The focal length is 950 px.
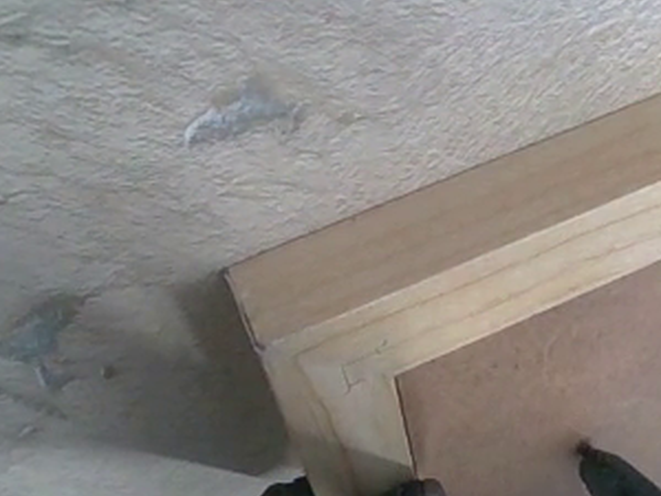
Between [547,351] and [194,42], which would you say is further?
[547,351]

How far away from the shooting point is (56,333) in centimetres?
11.8

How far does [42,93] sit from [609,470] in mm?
113

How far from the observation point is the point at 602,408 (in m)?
0.160

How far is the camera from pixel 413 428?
0.143 m

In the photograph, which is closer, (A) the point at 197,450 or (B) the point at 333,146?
(B) the point at 333,146

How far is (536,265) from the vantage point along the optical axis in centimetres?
11.9

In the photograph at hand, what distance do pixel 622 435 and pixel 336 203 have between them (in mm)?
82

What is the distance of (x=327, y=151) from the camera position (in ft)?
0.377

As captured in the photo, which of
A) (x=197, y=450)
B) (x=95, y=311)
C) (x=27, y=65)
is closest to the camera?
(x=27, y=65)

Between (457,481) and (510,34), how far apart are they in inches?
3.08

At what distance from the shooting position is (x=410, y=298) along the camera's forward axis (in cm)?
11.5

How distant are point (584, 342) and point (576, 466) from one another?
0.119 feet

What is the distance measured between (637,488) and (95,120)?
0.350 feet

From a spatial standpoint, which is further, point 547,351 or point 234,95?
point 547,351

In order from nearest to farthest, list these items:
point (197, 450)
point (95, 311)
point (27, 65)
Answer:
point (27, 65), point (95, 311), point (197, 450)

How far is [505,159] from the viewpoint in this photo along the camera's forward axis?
4.89 inches

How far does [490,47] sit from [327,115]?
0.021m

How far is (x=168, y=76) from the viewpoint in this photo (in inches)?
4.01

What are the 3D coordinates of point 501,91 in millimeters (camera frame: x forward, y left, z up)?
(119, -22, 19)

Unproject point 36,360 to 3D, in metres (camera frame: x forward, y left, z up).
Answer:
(0.119, 0.036, -0.014)

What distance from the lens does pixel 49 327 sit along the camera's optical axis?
0.383 feet

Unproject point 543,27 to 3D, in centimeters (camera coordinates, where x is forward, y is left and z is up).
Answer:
(11.5, -2.6, 2.6)
